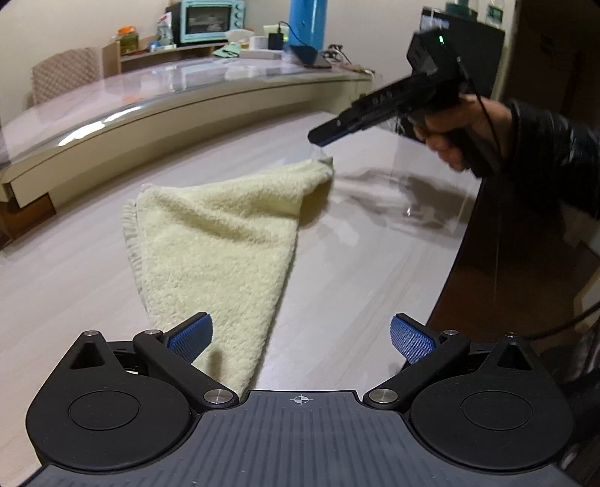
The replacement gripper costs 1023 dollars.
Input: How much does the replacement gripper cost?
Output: The replacement gripper costs 1023 dollars.
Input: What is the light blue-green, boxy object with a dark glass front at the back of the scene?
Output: A toaster oven or microwave
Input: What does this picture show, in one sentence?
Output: A pale yellow towel lies on a light tabletop with a black gripper in the foreground, while a hand at the right holds a black device near the towel's corner.
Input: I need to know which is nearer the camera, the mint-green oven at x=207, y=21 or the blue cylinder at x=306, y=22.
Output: the blue cylinder
